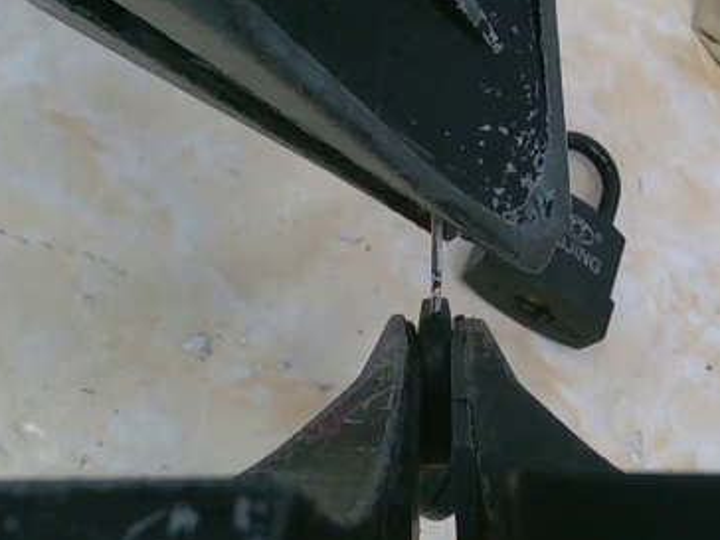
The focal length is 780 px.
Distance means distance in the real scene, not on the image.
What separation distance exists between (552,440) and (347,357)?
0.616 ft

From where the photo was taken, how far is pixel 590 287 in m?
0.283

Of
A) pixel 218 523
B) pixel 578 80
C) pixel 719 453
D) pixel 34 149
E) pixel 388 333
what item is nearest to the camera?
pixel 218 523

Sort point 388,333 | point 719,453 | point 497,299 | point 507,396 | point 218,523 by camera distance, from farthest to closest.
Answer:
point 719,453
point 497,299
point 388,333
point 507,396
point 218,523

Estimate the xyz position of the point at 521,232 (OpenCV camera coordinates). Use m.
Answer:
(0.025, -0.006, 0.116)

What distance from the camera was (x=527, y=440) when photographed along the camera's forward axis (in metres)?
0.086

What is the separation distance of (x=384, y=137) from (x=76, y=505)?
69mm

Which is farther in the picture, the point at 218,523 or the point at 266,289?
the point at 266,289

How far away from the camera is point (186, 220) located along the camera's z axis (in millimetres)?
267

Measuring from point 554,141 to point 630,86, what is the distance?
268 millimetres

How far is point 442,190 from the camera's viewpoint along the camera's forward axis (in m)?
0.105

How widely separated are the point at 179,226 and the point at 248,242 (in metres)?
0.023

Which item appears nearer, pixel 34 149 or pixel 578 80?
pixel 34 149

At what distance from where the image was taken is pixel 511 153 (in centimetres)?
11.1

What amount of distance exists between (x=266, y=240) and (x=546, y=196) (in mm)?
167

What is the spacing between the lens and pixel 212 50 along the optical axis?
86mm

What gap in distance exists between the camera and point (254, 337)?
0.264 metres

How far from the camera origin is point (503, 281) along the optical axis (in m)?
0.278

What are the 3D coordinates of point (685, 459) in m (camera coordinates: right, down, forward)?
(0.133, 0.078, 0.307)

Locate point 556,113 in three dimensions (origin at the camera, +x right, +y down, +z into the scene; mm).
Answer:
(30, -24, 115)

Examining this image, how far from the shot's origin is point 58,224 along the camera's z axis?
0.254 meters

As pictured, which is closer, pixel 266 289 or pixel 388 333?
pixel 388 333

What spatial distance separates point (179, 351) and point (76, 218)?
0.173ft
